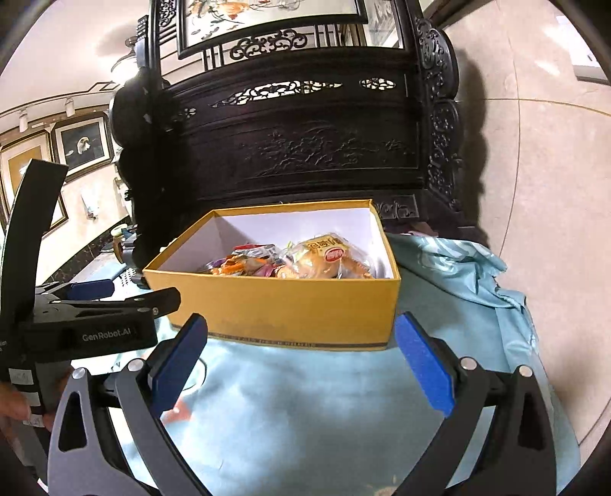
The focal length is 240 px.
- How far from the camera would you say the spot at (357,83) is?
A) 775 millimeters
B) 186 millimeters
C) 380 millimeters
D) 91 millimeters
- C
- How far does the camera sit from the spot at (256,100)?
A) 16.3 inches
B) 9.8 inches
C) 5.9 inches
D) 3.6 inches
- A
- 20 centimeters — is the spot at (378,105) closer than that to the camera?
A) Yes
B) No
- B
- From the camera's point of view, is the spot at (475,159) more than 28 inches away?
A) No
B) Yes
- A
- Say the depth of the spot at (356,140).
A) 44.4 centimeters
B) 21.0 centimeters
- A
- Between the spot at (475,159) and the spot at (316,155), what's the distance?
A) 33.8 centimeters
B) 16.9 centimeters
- A
